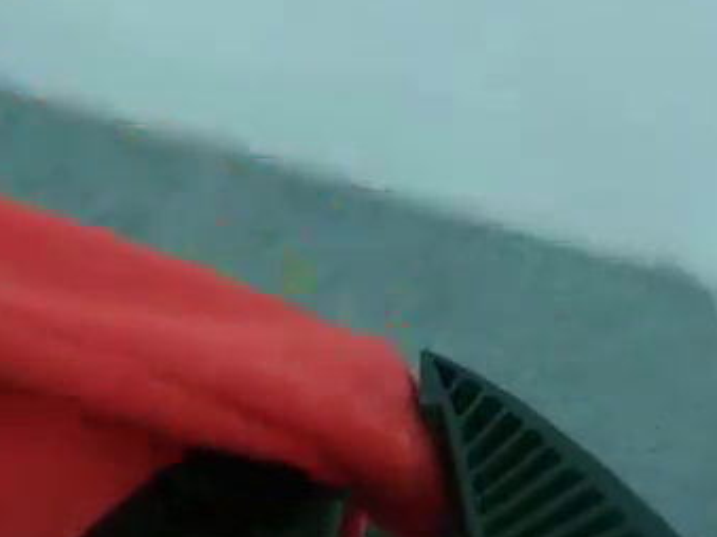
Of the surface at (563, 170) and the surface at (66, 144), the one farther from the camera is the surface at (563, 170).
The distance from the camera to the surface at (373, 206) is 634 mm.
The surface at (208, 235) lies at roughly 561 mm from the camera.
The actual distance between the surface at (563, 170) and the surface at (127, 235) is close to 332 mm.
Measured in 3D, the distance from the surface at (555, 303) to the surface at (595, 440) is 107 mm.
